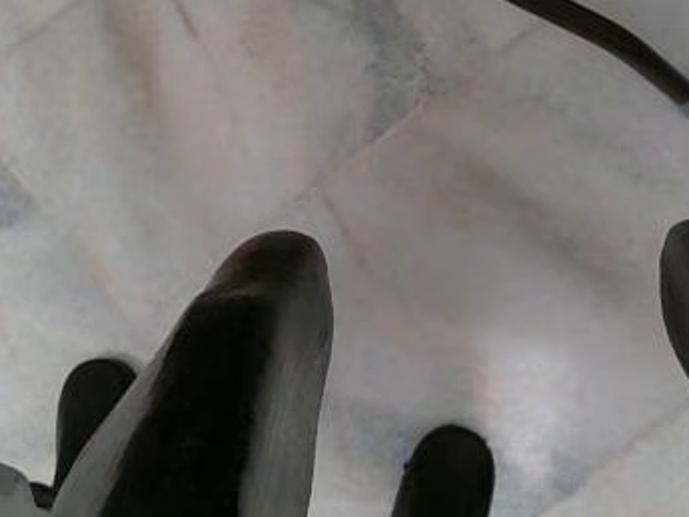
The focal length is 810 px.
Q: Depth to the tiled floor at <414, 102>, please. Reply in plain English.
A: It's about 68.3 cm away.
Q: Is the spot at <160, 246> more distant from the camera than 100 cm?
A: no
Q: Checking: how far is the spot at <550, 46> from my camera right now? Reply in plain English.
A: About 67.1 cm from the camera.
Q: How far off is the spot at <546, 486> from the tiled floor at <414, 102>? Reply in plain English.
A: Around 33.1 cm, point to point.
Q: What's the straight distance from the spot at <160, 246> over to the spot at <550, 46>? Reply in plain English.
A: ~37.2 cm
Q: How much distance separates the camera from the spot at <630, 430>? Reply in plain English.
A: Estimated at 63.7 cm.
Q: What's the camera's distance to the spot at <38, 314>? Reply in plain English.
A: Its depth is about 70.5 cm.
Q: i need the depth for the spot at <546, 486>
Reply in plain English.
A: Estimated at 64.2 cm.
